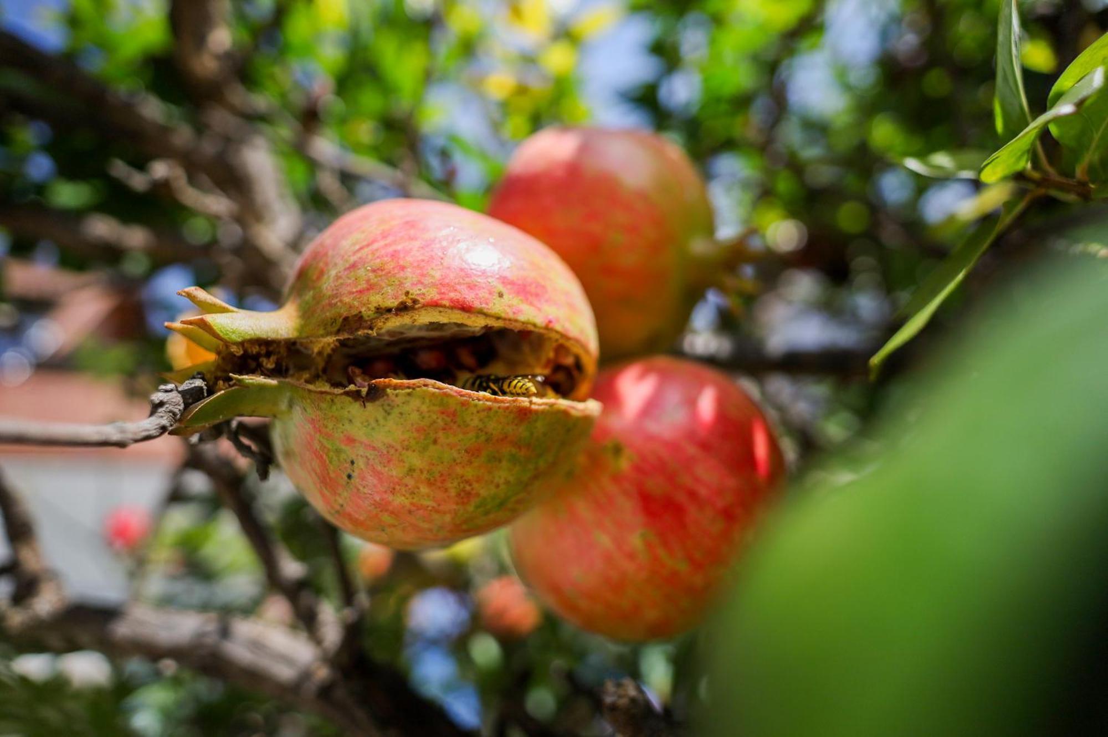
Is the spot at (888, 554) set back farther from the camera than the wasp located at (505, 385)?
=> No
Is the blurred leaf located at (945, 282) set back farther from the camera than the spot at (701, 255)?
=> No
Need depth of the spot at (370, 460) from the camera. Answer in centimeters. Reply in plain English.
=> The camera sees the spot at (370, 460) at a depth of 20.5 cm.
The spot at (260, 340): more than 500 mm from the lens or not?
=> No
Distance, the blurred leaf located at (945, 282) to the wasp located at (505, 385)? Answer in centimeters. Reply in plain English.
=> Going straight from the blurred leaf located at (945, 282) to the wasp located at (505, 385) covers 9.7 cm.
